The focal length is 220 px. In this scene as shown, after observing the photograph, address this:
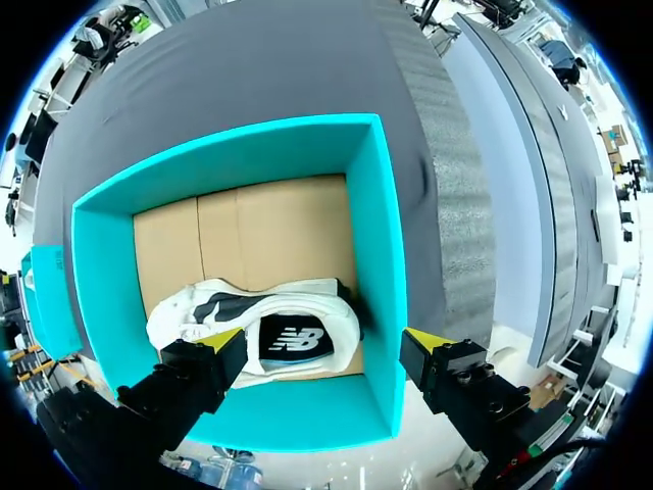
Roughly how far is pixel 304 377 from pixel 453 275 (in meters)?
0.272

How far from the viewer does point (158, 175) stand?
154mm

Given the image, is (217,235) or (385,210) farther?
(217,235)

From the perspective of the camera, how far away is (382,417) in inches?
6.88

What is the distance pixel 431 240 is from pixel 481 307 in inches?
6.69

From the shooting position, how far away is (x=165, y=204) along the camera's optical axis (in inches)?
10.16

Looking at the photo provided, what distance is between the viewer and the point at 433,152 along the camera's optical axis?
280 mm

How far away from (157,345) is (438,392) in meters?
0.315

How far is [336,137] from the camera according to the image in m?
0.159

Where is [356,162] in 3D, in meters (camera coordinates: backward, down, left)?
(-0.202, -0.087, -0.032)

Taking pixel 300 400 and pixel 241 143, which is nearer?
pixel 241 143

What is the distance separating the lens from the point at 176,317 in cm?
19.3

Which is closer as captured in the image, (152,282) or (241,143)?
(241,143)

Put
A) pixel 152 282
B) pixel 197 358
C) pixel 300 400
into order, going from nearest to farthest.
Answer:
pixel 197 358 < pixel 300 400 < pixel 152 282

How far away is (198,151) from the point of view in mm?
138

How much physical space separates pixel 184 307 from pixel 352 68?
0.432m

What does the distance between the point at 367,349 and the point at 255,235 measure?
0.668 feet

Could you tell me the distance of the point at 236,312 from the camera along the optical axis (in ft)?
0.619

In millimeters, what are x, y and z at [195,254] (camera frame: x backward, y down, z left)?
(-264, 6, 182)

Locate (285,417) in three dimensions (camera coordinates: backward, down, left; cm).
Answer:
(-19.3, 19.4, 4.6)

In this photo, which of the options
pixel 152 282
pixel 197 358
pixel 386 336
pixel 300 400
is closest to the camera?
pixel 197 358

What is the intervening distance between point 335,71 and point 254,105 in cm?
14.6

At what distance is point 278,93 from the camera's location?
10.45 inches
